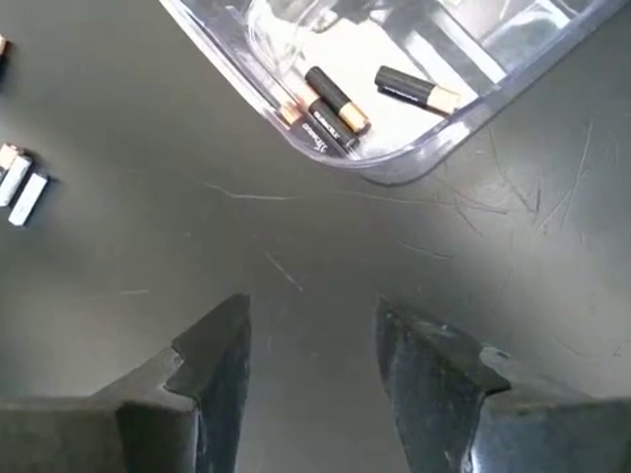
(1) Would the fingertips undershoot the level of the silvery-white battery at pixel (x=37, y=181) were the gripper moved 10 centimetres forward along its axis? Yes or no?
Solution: yes
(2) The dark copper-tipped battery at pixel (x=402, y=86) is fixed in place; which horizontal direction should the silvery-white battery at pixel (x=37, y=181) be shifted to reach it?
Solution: right
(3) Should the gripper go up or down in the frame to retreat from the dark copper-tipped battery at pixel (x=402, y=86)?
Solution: down
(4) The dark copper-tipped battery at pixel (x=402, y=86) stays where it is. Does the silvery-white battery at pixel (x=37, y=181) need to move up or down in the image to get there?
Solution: up
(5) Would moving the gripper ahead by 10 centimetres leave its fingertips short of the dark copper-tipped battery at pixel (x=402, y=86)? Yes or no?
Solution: yes
